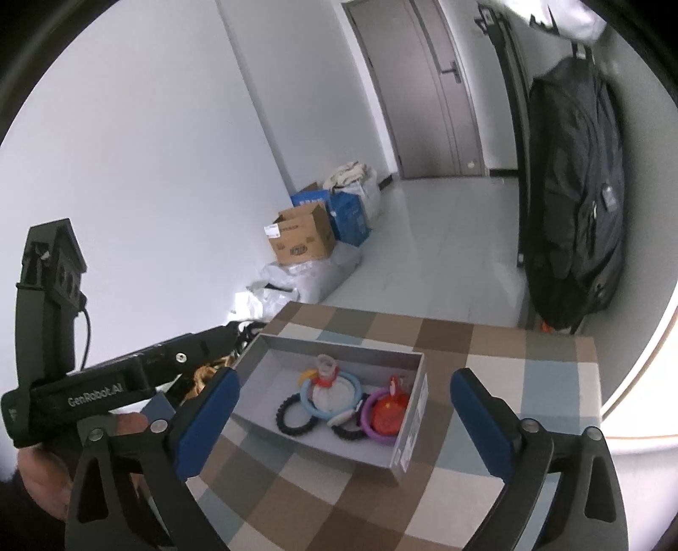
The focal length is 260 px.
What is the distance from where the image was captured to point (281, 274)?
1.176 metres

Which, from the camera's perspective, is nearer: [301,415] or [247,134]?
[301,415]

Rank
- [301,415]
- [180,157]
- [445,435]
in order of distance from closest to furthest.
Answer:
[445,435] → [301,415] → [180,157]

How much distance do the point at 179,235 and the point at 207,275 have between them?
0.213 m

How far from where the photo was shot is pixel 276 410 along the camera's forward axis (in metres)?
0.260

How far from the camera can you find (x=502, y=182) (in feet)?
5.664

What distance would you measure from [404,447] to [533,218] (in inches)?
17.16

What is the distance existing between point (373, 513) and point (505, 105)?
245.5 centimetres

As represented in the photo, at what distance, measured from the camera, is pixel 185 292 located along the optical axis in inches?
36.24

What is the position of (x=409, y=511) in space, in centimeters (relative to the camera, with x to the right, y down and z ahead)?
(4.9, 16.6, 14.5)

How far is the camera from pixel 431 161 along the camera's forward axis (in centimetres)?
210.1

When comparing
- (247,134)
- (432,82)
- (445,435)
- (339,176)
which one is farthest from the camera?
(432,82)

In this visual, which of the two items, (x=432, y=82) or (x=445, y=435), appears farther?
(x=432, y=82)

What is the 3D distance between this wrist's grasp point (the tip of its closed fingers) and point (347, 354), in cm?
10.8

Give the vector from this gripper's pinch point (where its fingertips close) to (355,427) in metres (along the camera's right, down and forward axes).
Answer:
(0.008, 0.087, 0.093)

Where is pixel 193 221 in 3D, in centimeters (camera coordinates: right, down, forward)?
(-62.3, -30.1, 90.6)

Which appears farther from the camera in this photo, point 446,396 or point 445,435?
point 446,396

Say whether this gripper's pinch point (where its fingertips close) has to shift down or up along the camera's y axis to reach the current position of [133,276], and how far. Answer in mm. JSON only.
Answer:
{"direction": "up", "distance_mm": 102}

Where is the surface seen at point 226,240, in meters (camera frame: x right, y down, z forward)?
(-0.526, -0.240, 1.056)

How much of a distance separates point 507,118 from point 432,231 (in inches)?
54.00

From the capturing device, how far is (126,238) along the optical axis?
679mm

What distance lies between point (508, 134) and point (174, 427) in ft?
8.091

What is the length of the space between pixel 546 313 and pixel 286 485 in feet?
1.583

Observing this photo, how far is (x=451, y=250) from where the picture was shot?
3.856 feet

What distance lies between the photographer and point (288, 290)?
3.905ft

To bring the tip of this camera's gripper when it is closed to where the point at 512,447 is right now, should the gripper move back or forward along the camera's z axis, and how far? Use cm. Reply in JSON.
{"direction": "back", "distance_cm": 7.5}

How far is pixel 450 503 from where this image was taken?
0.459 ft
